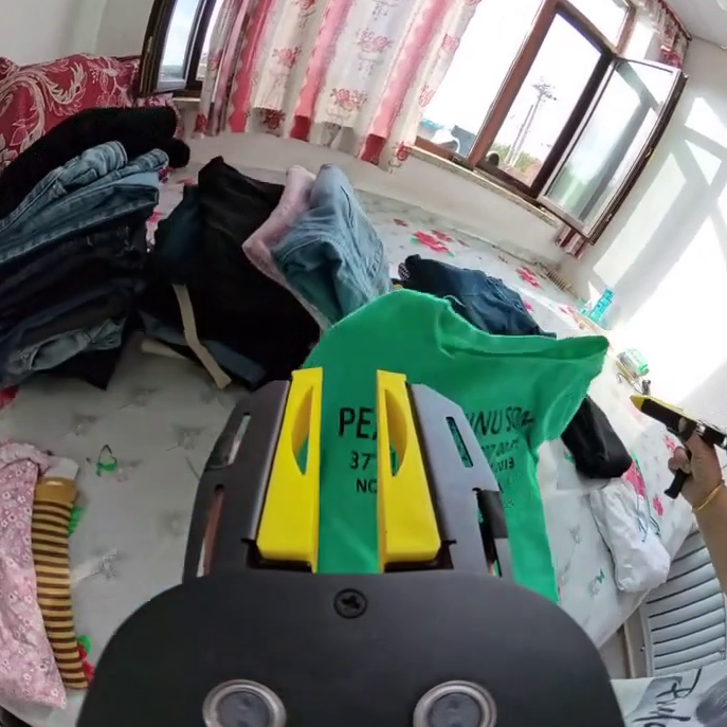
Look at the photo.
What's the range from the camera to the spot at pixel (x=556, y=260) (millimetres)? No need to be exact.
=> 2110 mm.
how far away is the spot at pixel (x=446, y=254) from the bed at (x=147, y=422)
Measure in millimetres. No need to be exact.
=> 1467 mm.
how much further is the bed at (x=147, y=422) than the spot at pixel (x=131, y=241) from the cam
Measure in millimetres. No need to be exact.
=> 101 mm.
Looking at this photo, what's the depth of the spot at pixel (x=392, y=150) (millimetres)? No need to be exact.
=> 1376 mm.
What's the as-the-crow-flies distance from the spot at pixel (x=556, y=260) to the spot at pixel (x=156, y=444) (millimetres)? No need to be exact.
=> 2771 mm.
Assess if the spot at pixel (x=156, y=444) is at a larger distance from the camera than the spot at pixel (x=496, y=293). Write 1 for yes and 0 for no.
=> 0
